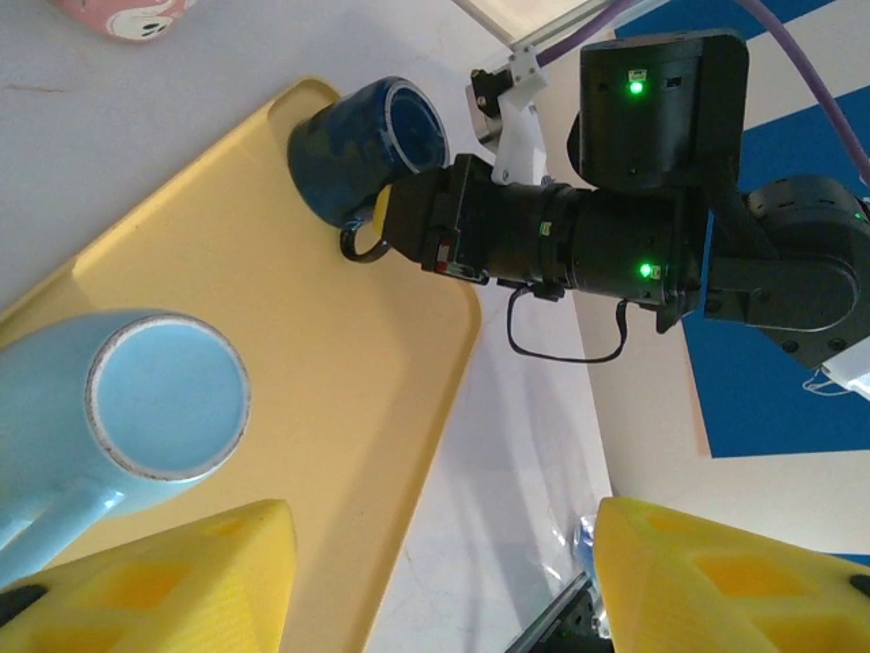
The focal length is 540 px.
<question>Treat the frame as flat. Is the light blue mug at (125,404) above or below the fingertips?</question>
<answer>above</answer>
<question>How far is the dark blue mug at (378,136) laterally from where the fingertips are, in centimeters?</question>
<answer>4.0 cm to the left</answer>
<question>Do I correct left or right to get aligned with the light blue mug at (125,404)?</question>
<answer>left</answer>
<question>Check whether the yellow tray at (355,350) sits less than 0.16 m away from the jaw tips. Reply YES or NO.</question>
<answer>NO</answer>
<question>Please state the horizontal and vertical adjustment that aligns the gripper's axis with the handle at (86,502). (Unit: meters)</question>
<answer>0.111 m to the left, 0.049 m down</answer>
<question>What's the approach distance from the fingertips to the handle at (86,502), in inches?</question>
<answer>approximately 2.2 in</answer>
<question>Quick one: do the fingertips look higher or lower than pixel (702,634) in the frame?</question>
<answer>higher</answer>
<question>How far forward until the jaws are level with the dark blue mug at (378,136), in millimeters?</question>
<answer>approximately 289 mm</answer>
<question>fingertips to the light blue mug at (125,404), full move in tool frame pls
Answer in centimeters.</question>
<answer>10.0 cm to the left, 2.3 cm down, 7.1 cm forward</answer>
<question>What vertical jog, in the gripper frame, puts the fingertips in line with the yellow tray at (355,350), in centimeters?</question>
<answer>11.6 cm down</answer>
